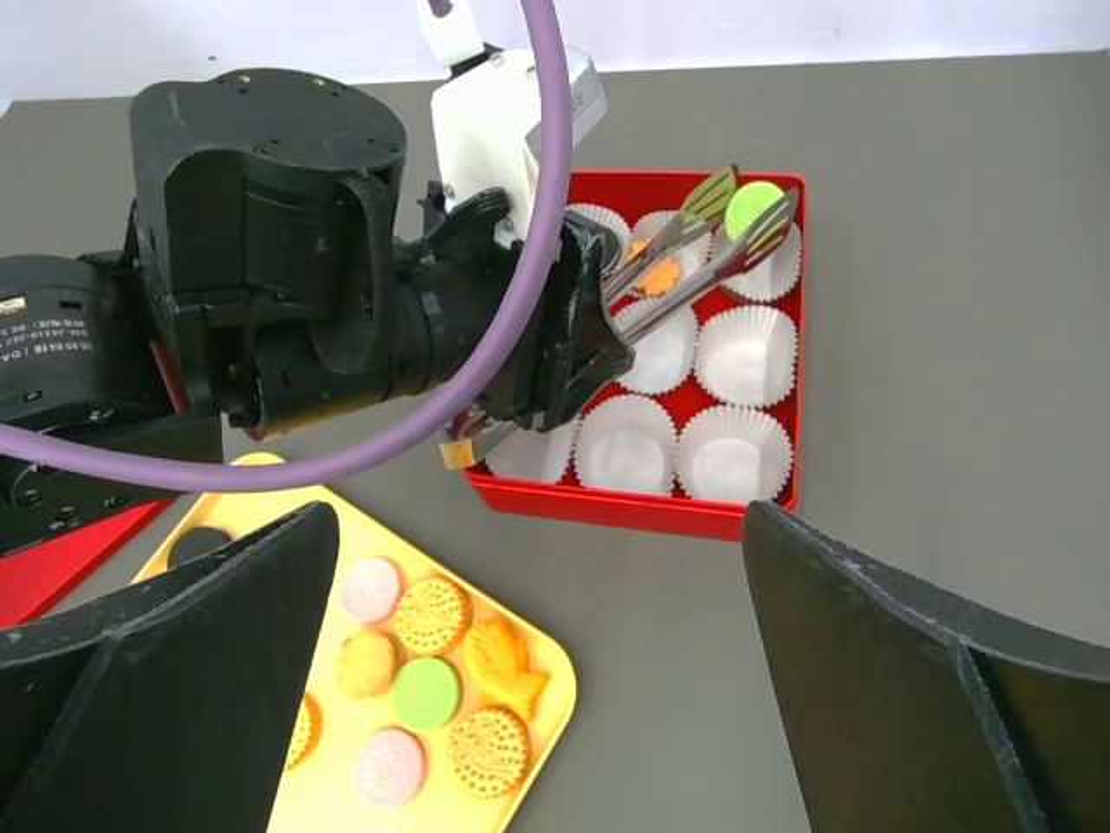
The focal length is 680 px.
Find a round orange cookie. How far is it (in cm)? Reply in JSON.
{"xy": [434, 608], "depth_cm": 43.0}
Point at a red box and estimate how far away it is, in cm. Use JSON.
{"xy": [633, 195], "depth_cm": 51.7}
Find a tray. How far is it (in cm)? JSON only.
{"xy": [318, 793], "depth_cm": 40.4}
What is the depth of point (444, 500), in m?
0.474
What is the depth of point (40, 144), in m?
0.737
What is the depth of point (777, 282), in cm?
47.6
